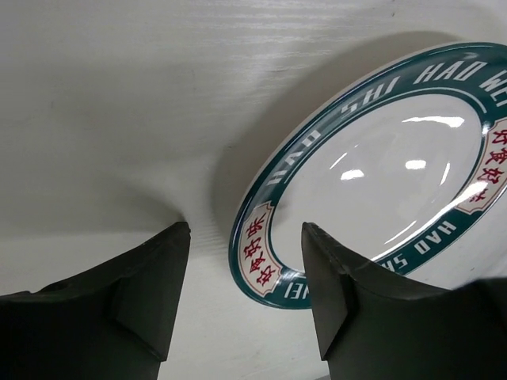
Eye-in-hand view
Query: If you want to line up with the glossy white plate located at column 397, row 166, is it a left or a right move?
a) right b) left
Result: a
Query: How far is the glossy white plate from where the picture was taken?
a) 4 cm b) 17 cm c) 2 cm d) 8 cm
Result: b
